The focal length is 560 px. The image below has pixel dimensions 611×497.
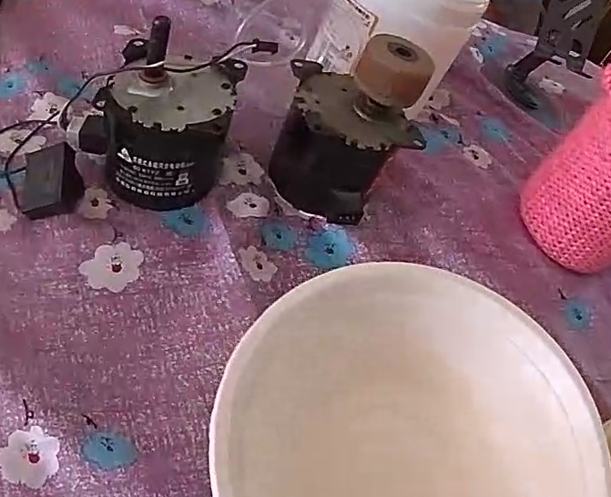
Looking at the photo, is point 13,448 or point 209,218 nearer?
point 13,448

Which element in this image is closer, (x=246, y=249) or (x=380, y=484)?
(x=380, y=484)

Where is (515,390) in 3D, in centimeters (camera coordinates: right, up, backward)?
(8.5, -5.4, -20.9)

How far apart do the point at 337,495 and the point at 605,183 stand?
0.228m

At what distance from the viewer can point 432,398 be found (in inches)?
8.76

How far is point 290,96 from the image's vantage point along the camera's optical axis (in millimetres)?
332

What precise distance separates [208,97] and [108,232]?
0.076 metres

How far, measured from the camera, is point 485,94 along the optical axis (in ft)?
1.393

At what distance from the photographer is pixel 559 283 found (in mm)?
324

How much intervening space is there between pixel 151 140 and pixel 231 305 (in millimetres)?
79

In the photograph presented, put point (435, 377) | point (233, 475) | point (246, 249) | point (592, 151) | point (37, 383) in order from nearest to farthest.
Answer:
point (233, 475)
point (37, 383)
point (435, 377)
point (246, 249)
point (592, 151)

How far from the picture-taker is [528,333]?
0.689 ft

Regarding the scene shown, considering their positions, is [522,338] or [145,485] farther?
[522,338]

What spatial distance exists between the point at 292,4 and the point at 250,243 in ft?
0.755

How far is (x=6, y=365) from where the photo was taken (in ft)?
0.640

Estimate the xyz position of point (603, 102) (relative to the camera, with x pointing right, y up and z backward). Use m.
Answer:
(0.167, 0.092, -0.283)

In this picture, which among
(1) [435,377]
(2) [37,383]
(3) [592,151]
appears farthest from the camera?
(3) [592,151]

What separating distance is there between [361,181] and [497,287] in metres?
0.098

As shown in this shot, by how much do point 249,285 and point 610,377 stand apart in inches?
8.58

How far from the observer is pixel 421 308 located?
0.214 meters

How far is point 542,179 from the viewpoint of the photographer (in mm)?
331

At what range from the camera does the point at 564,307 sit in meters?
0.312

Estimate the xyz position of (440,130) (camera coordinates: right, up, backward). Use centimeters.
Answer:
(9.2, 8.4, -37.6)
